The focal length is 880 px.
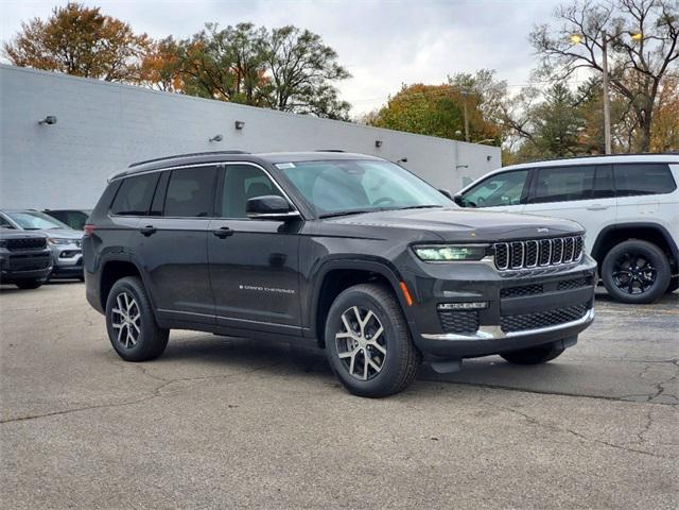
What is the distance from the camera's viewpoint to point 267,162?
23.3ft

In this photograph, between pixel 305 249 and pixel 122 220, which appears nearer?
pixel 305 249

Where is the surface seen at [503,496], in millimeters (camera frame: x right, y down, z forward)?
(756, 1113, 4039)

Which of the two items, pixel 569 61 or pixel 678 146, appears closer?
pixel 569 61

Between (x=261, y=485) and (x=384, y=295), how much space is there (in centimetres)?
201

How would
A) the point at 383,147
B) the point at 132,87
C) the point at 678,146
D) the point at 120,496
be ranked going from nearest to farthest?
the point at 120,496 → the point at 132,87 → the point at 383,147 → the point at 678,146

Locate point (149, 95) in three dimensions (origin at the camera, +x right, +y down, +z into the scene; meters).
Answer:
(-6.24, -5.24, 28.72)

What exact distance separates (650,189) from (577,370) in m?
4.88

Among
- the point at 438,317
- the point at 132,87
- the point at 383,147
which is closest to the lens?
the point at 438,317

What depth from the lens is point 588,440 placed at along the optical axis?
4.86 metres

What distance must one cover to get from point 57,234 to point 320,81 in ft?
154

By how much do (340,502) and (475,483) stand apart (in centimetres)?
68

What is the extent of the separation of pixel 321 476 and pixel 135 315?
418cm

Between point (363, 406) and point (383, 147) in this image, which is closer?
point (363, 406)

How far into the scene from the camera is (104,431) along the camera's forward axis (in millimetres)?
5441

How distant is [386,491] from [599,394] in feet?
7.86

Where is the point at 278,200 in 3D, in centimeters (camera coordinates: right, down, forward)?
(-46, -41, 655)

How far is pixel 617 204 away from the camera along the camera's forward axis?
36.6 feet

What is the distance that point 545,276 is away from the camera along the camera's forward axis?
19.8ft

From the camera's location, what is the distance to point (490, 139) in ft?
258

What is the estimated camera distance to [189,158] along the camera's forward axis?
7.90 meters

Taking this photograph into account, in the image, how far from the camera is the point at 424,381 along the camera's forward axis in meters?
6.61

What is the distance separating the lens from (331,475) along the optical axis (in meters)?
4.43
